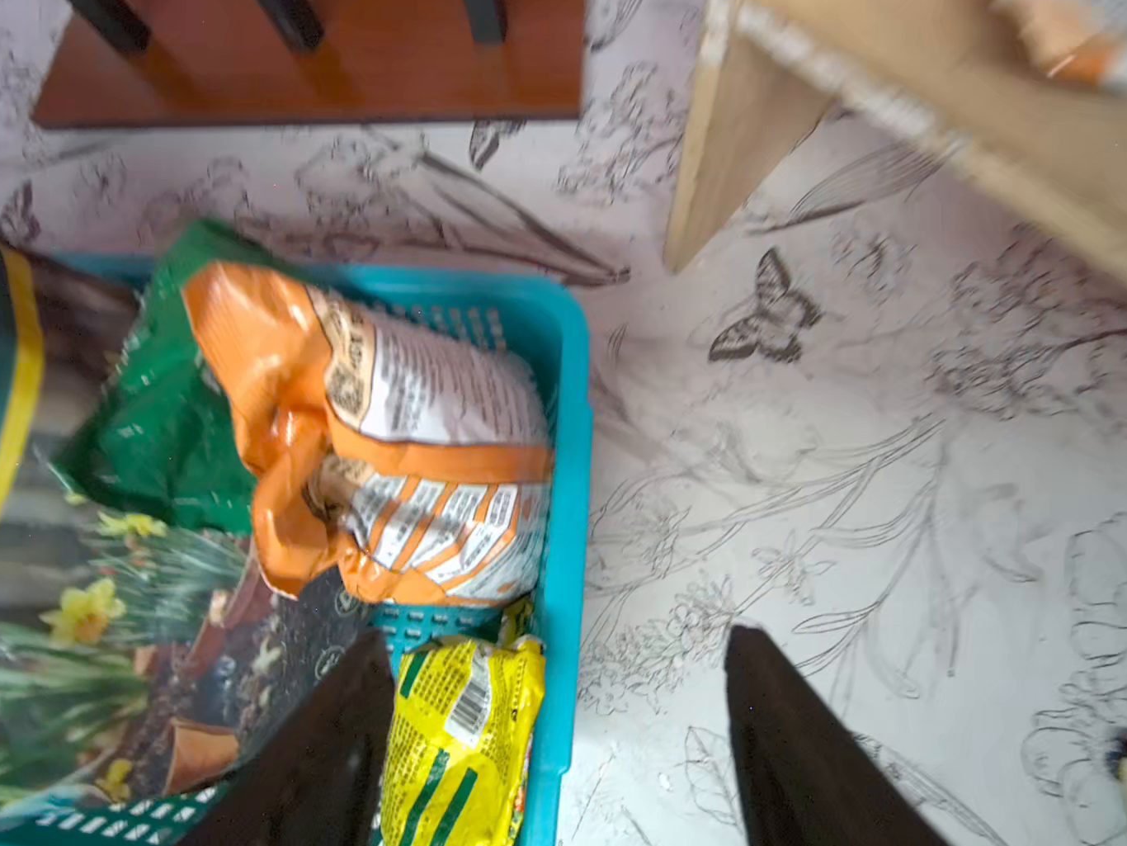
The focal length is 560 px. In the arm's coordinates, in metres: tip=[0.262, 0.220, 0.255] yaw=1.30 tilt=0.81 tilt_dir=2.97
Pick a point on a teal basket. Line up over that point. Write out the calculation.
Teal basket: at (513, 313)
Going straight down, the gripper lands at: (608, 593)
Offset right in the picture ≈ -0.045 m
Offset up in the picture ≈ 0.131 m
Picture right, in the arm's axes = (cos(yaw), sin(yaw)) = (cos(1.30), sin(1.30)) = (0.267, 0.964)
Picture up, in the arm's axes = (-sin(yaw), cos(yaw)) = (-0.964, 0.267)
Move = offset right × picture right + offset up × picture up = -0.045 × (0.267, 0.964) + 0.131 × (-0.964, 0.267) = (-0.138, -0.008) m
New position = tip + move = (0.262, 0.220) + (-0.138, -0.008) = (0.124, 0.212) m
Length of the move = √((-0.138)² + (-0.008)²) = 0.138 m
Lined up before moving (within 0.02 m)? 0.138 ≥ 0.02, so no
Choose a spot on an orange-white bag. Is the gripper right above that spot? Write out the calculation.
Orange-white bag: at (392, 430)
Going straight down, the gripper lands at: (608, 593)
Offset right in the picture ≈ -0.069 m
Offset up in the picture ≈ 0.055 m
Picture right, in the arm's axes = (cos(yaw), sin(yaw)) = (cos(1.30), sin(1.30)) = (0.267, 0.964)
Picture up, in the arm's axes = (-sin(yaw), cos(yaw)) = (-0.964, 0.267)
Move = offset right × picture right + offset up × picture up = -0.069 × (0.267, 0.964) + 0.055 × (-0.964, 0.267) = (-0.071, -0.052) m
New position = tip + move = (0.262, 0.220) + (-0.071, -0.052) = (0.191, 0.168) m
Length of the move = √((-0.071)² + (-0.052)²) = 0.088 m
Lined up (within 0.02 m)? 0.088 ≥ 0.02, so no
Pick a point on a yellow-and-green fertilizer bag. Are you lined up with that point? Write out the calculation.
Yellow-and-green fertilizer bag: at (469, 695)
Going straight down, the gripper lands at: (608, 593)
Offset right in the picture ≈ -0.056 m
Offset up in the picture ≈ -0.034 m
Picture right, in the arm's axes = (cos(yaw), sin(yaw)) = (cos(1.30), sin(1.30)) = (0.267, 0.964)
Picture up, in the arm's axes = (-sin(yaw), cos(yaw)) = (-0.964, 0.267)
Move = offset right × picture right + offset up × picture up = -0.056 × (0.267, 0.964) + (-0.034) × (-0.964, 0.267) = (0.018, -0.063) m
New position = tip + move = (0.262, 0.220) + (0.018, -0.063) = (0.280, 0.157) m
Length of the move = √(0.018² + (-0.063)²) = 0.066 m
Lined up (within 0.02 m)? 0.066 ≥ 0.02, so no
